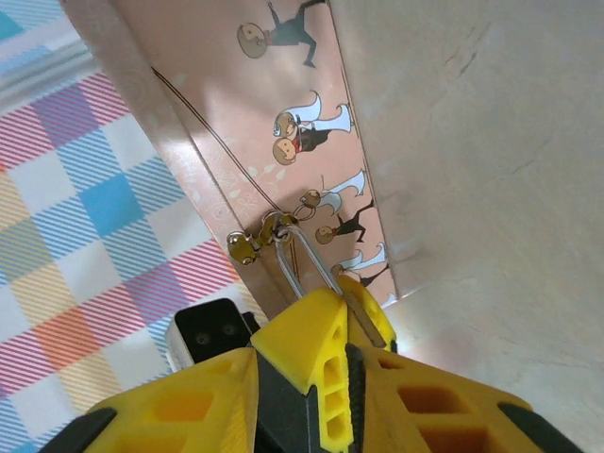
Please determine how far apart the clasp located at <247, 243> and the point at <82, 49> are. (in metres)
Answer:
0.628 m.
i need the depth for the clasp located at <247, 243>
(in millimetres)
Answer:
187 mm.
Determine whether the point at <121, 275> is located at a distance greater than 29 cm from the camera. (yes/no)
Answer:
Yes.
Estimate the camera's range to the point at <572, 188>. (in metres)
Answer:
0.075 m.
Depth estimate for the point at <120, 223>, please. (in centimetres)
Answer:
64.8 cm.
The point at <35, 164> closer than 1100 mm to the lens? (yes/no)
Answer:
Yes.
